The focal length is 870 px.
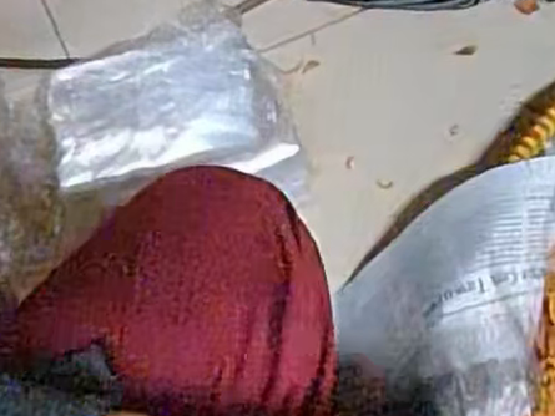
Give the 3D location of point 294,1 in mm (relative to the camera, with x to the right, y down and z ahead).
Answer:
(15, -168, 693)

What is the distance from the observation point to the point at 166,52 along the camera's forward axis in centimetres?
54.3

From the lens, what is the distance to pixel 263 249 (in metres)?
0.45

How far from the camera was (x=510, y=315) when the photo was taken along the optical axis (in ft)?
1.58

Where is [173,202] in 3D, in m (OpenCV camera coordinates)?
(-0.054, -0.004, 0.472)

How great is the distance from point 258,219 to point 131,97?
12.4 centimetres

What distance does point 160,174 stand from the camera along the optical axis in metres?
0.51

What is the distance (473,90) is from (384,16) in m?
0.10

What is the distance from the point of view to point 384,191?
0.60 meters

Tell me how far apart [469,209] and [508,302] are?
57 mm

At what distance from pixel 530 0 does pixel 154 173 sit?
1.120ft

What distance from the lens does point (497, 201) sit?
0.49 m

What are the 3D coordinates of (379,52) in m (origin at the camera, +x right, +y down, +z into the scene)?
(0.080, -0.122, 0.667)

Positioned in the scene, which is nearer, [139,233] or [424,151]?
[139,233]

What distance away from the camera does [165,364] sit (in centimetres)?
41.5

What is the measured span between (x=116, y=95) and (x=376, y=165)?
189 mm

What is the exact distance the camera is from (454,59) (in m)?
0.65

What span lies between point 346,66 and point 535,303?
0.836 ft

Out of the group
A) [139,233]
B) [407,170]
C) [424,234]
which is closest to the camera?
[139,233]

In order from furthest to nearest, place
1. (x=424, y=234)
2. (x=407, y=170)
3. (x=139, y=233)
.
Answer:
(x=407, y=170) > (x=424, y=234) > (x=139, y=233)

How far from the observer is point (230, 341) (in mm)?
419

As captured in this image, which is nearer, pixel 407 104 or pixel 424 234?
pixel 424 234

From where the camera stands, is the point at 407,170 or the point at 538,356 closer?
the point at 538,356
